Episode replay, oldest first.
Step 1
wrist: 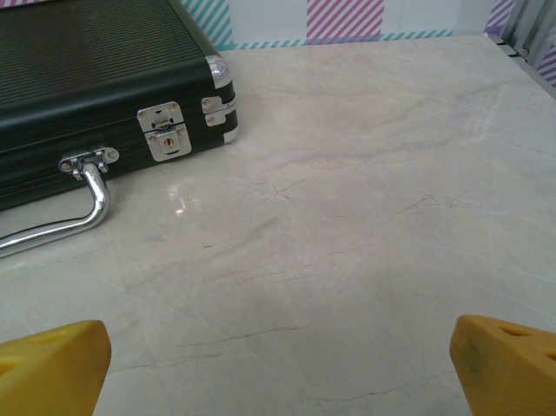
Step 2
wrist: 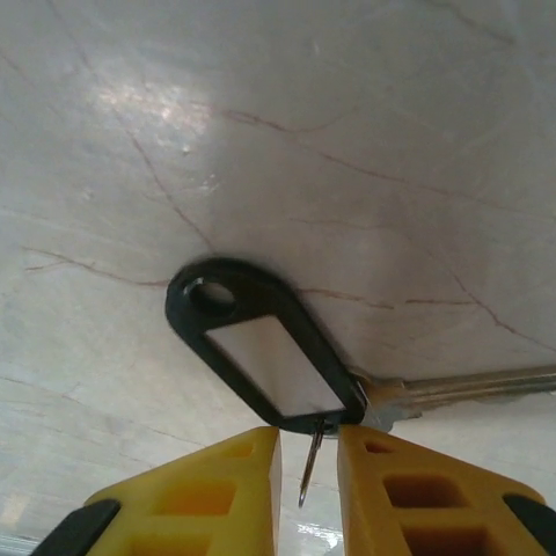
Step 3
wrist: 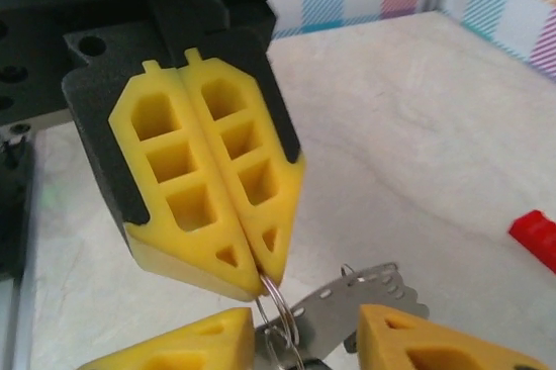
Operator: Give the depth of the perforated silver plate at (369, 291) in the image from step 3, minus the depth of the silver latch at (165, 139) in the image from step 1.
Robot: -101 mm
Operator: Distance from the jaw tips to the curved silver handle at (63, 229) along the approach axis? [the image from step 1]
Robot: Approximately 111 mm
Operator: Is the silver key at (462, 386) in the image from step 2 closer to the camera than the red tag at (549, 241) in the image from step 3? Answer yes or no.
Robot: Yes
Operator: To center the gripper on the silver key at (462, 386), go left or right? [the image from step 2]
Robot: Right
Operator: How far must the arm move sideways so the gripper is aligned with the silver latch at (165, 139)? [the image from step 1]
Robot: Left: 75 mm
